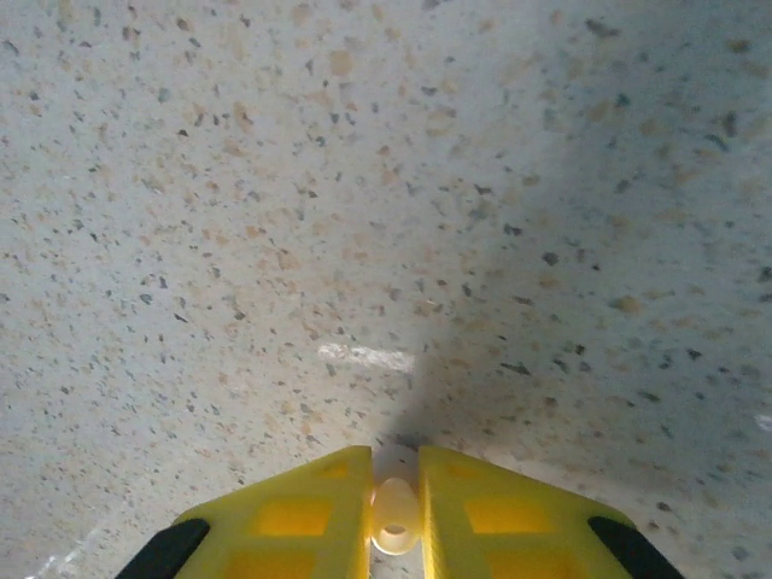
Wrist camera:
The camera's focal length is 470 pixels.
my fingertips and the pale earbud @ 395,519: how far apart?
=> 0.9 centimeters.
